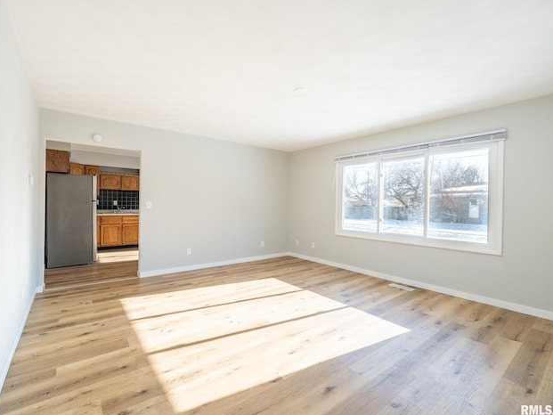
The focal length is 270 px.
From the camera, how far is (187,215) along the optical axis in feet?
16.3

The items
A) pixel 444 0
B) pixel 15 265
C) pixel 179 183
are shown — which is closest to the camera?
pixel 444 0

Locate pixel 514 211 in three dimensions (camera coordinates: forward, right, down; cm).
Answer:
(322, 290, 5)

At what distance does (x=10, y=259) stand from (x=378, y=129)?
15.6 ft

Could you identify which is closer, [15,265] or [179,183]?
[15,265]

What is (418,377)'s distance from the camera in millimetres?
1971

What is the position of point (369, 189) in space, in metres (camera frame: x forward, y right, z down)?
(4.92, 1.72, -0.34)

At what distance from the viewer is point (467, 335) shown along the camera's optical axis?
2597mm

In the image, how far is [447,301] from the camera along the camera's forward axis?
3496 mm

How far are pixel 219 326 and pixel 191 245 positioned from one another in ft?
8.28

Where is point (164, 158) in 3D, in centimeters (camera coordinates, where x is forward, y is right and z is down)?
(469, -197, -87)

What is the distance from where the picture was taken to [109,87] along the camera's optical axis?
2.98 metres

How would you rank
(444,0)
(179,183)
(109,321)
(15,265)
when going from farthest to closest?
(179,183)
(109,321)
(15,265)
(444,0)

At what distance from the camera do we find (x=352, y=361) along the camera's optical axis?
2175mm

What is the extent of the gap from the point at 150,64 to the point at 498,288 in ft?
15.3

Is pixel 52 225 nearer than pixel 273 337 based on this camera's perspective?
No

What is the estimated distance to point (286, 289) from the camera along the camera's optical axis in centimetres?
393

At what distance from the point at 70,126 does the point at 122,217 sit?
12.0 ft

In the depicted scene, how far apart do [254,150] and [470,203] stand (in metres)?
4.02

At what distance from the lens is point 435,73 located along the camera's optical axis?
2.54 meters

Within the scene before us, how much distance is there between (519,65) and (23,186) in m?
4.83

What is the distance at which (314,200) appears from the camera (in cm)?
584
